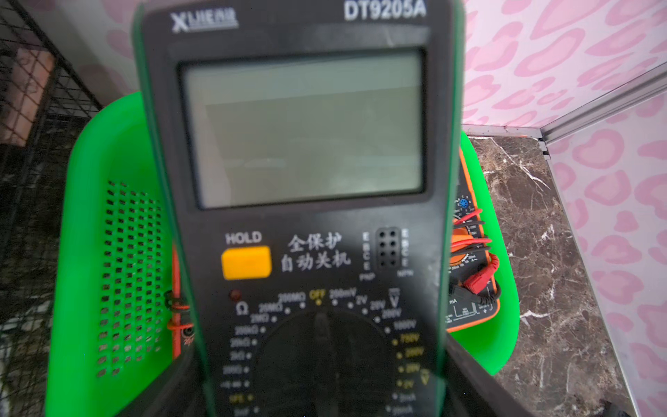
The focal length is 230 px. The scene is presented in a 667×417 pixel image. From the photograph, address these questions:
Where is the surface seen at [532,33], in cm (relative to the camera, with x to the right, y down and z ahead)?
(24.4, -19.2, 27.4)

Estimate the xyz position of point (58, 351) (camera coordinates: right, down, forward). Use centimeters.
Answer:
(-15.7, 7.9, 13.6)

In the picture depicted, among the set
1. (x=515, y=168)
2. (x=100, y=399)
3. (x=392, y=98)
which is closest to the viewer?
(x=392, y=98)

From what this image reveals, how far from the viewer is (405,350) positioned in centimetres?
6.1

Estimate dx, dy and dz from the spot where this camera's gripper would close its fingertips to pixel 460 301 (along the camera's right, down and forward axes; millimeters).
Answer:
(126, 32, 122)

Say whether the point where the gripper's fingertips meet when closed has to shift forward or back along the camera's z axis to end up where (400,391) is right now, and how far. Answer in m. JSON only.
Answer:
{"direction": "back", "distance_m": 0.032}

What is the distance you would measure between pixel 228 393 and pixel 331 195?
0.185 ft

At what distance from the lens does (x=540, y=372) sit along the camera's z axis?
0.34 m

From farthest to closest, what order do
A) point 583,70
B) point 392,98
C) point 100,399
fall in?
point 583,70 → point 100,399 → point 392,98

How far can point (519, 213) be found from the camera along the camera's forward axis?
0.41 metres

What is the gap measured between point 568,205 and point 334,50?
701 millimetres

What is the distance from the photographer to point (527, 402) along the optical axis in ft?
1.07

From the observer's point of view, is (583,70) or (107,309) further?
(583,70)

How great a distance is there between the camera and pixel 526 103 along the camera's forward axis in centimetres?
41.4

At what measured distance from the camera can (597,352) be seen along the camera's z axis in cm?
38.7

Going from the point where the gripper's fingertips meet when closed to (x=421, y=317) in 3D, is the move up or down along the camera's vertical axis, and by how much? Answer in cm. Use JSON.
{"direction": "up", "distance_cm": 2.4}

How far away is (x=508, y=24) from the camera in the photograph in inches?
10.15

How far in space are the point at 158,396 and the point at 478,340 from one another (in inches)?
10.90

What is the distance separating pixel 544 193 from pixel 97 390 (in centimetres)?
64.8

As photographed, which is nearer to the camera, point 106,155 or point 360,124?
point 360,124

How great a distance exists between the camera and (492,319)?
0.24 metres

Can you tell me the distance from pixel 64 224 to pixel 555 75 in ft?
1.94

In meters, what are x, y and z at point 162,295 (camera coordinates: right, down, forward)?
(-0.156, 0.078, 0.224)

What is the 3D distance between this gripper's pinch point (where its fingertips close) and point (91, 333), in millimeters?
161

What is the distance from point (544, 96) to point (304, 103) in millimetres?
539

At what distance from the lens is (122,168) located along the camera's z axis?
0.611ft

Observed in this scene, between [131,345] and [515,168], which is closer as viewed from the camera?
[131,345]
